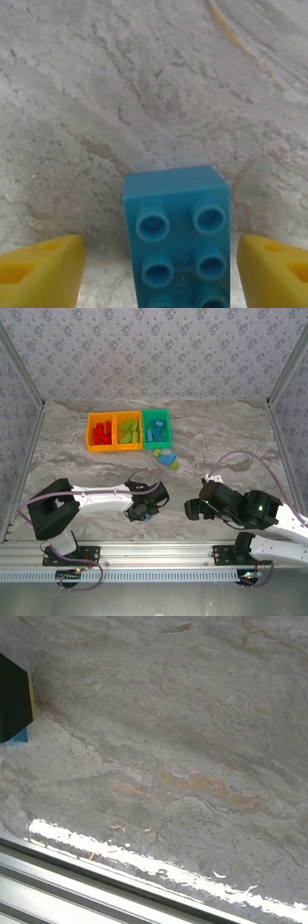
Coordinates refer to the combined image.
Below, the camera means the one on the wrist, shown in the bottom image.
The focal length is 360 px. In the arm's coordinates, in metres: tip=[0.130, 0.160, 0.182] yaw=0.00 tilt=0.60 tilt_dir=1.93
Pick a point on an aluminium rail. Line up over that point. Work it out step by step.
Aluminium rail: at (98, 905)
Spot straight below the gripper: (222, 815)
Offset right in the picture ≈ -0.098 m
Offset up in the picture ≈ -0.069 m
Picture right, in the arm's axes = (cos(yaw), sin(yaw)) = (cos(0.00), sin(0.00)) = (1.000, 0.000)
Picture up, in the arm's axes = (-sin(yaw), cos(yaw)) = (0.000, 1.000)
Move = offset right · picture right + offset up · picture up = -0.098 · (1.000, 0.000) + (-0.069) · (0.000, 1.000) = (-0.098, -0.069) m
New position = tip + move = (0.130, 0.160) + (-0.098, -0.069) = (0.032, 0.091) m
Length of the move = √((-0.098)² + (-0.069)²) = 0.120 m
Lined up already (within 0.02 m)? 0.120 ≥ 0.02, so no
